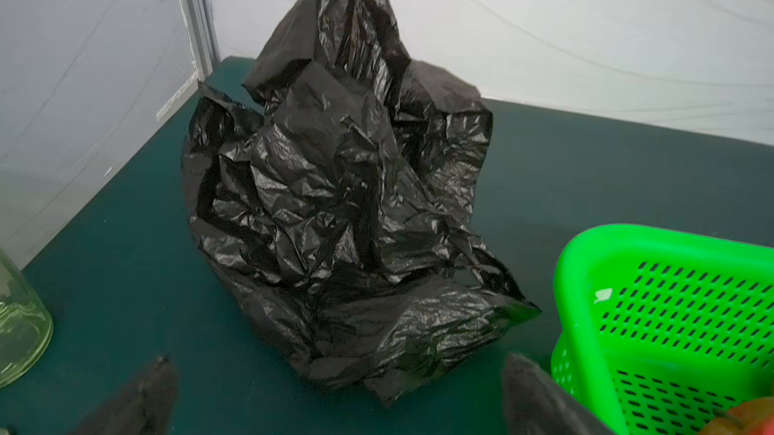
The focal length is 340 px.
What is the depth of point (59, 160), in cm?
34.1
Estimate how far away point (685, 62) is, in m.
0.440
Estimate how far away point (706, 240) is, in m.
0.215
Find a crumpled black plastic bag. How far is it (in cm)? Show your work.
Location: (344, 188)
Opposite edges: (258, 56), (469, 356)
Apparent span = sqrt((469 - 258)^2 + (356 - 56)^2) = 367 px
Actual span ≈ 26.6 cm
Depth = focal length * actual span / apparent span = 340 * 26.6 / 367 = 24.6 cm
